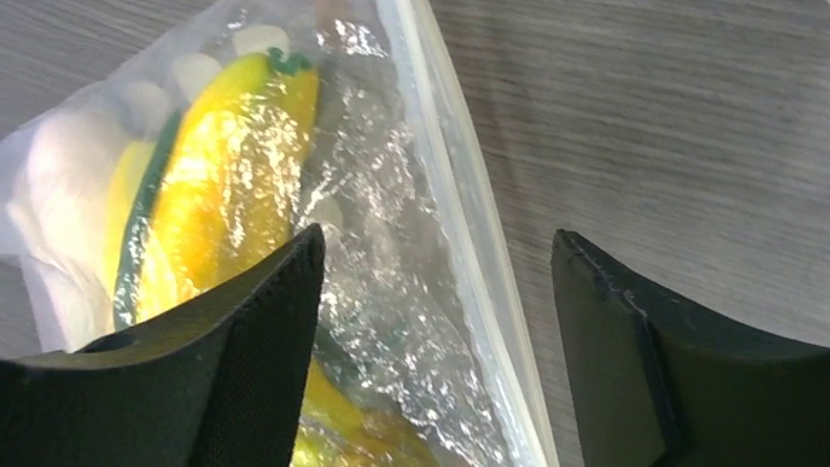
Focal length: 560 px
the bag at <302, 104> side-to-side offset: 2.1 in to the left
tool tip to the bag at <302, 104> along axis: 2.8 in
